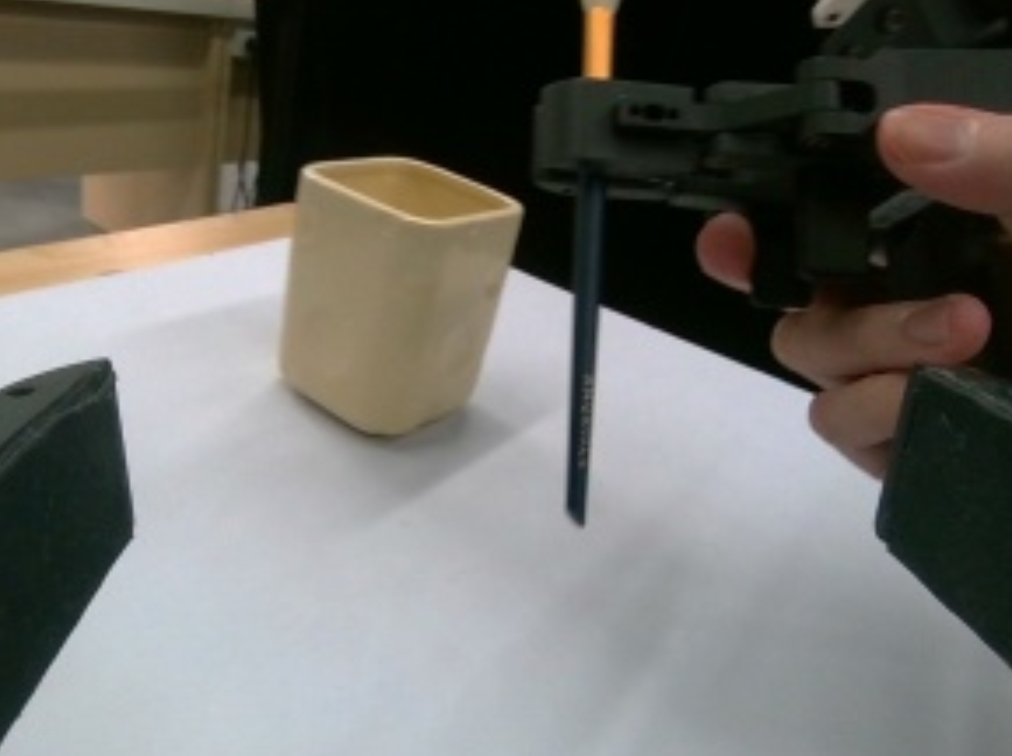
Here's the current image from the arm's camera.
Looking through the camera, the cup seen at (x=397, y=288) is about 31.9cm away.
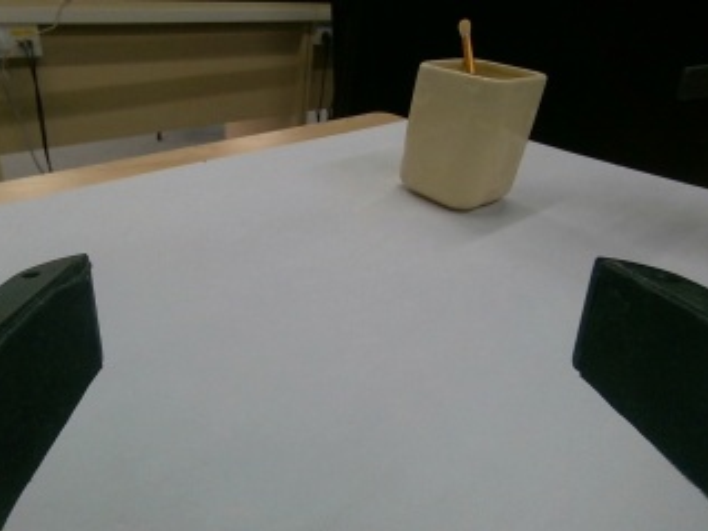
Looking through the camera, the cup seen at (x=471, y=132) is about 37.9cm away.
